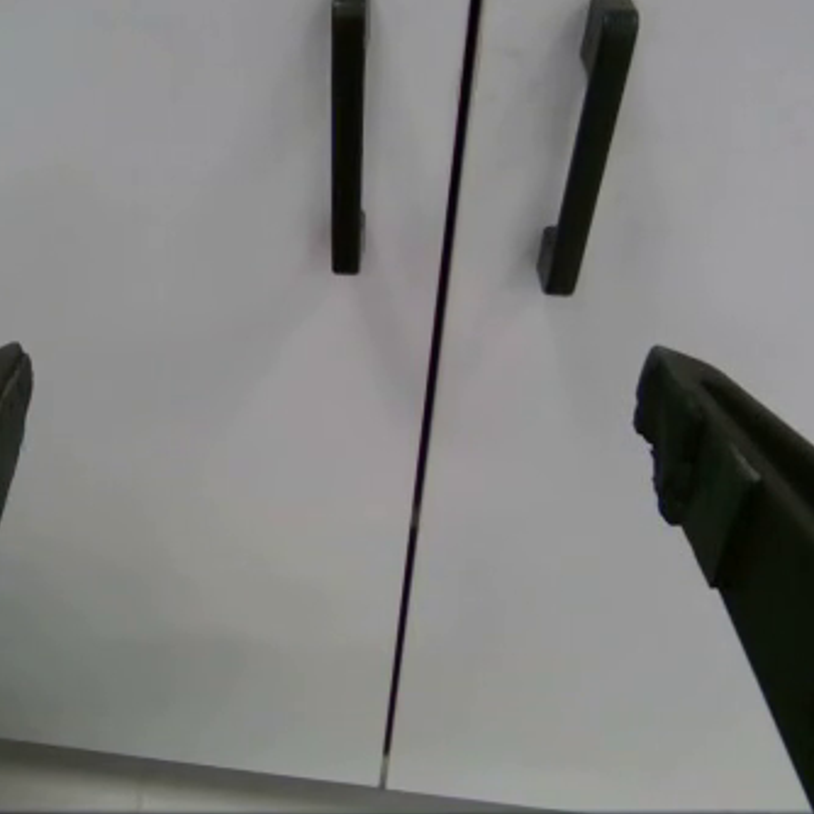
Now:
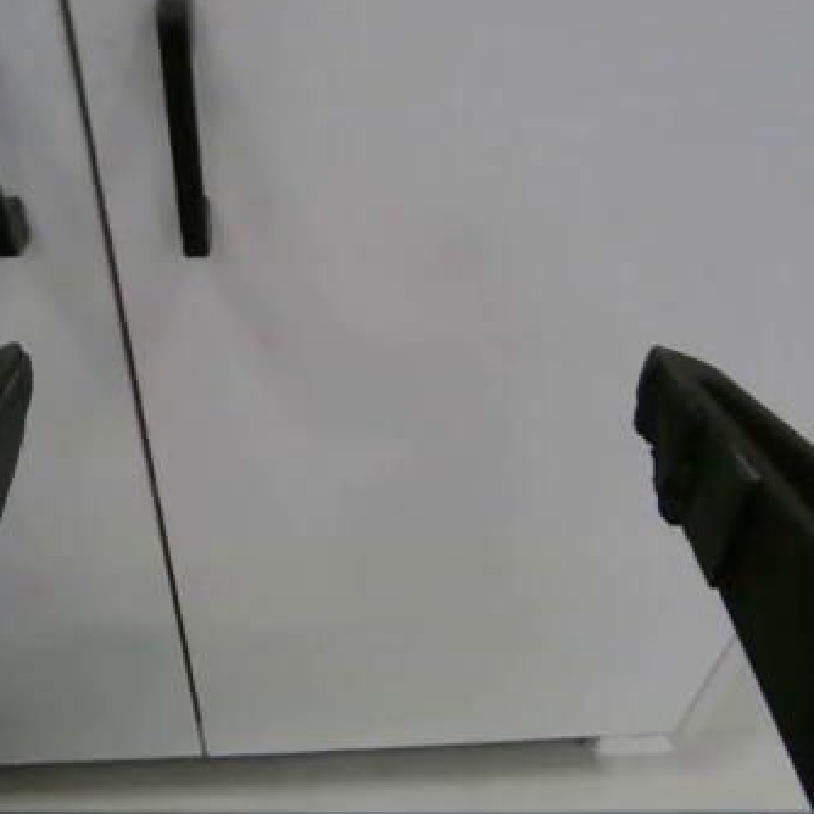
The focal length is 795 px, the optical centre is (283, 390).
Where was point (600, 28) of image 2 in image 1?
out of view
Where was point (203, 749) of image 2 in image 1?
[381, 781]
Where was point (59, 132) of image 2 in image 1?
[428, 145]
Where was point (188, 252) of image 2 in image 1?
[549, 288]
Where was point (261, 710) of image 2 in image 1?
[465, 758]
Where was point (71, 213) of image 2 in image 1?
[416, 231]
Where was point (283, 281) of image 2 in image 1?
[630, 323]
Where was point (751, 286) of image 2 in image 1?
out of view
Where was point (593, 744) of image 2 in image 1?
out of view
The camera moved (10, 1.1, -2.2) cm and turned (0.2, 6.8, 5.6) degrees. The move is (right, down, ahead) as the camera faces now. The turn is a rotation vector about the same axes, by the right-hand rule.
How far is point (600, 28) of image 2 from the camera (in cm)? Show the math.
Match in image 1: out of view, so can't triangulate
Depth by eye ≈ 29.2 cm
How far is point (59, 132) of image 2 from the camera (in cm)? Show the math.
Match in image 1: (428, 145)
Lens distortion: small
Corrected for the turn = (428, 145) rotated by (-0.2, -6.8, -5.6) degrees = (308, 143)
Parallax in x = 308 − 59 = 249 px
Pixels from centre = 308 − 283 = 25 px
Depth = (focal length × move right − pixels from centre × move ahead) / parallax = (795 × 10 − 25 × (-2.2)) / 249 = (7950 − (-55)) / 249 = 8005 / 249 = 32.1 cm
